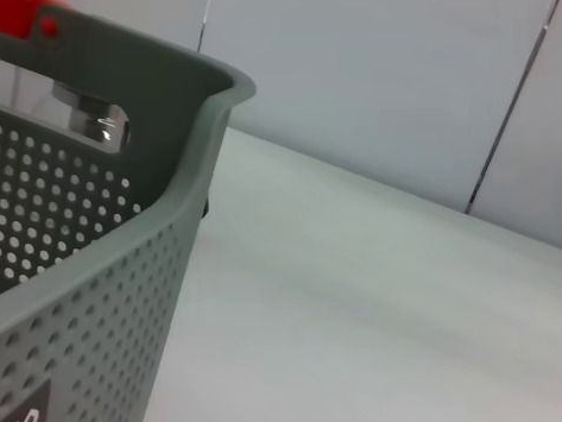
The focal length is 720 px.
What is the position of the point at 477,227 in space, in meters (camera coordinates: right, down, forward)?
(0.217, 0.019, 0.814)

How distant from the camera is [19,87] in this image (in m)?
0.585

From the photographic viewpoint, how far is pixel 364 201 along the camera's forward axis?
79.2cm

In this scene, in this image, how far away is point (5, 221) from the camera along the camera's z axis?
40.3cm

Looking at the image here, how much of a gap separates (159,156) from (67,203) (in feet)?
0.213

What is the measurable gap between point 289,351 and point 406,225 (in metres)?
0.318

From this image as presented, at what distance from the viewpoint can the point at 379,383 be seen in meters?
0.476

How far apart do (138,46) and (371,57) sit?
0.544 metres

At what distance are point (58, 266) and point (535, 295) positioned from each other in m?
0.568

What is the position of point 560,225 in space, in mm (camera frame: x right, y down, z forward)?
(315, 17, 835)

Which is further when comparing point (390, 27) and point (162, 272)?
point (390, 27)

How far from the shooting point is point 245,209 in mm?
679

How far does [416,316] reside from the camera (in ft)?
1.890

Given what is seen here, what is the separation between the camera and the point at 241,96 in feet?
0.964

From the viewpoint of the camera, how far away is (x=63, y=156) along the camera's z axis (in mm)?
382

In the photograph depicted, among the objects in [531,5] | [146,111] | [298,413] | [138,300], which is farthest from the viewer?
[531,5]

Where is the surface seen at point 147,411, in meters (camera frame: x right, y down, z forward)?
(-0.072, 0.109, 0.387)

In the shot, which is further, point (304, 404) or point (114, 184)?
point (304, 404)

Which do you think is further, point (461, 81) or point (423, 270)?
point (461, 81)

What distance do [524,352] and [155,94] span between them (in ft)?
1.227

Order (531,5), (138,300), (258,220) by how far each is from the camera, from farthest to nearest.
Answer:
1. (531,5)
2. (258,220)
3. (138,300)

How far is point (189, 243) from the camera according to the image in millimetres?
326

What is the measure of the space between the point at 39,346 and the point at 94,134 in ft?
1.160
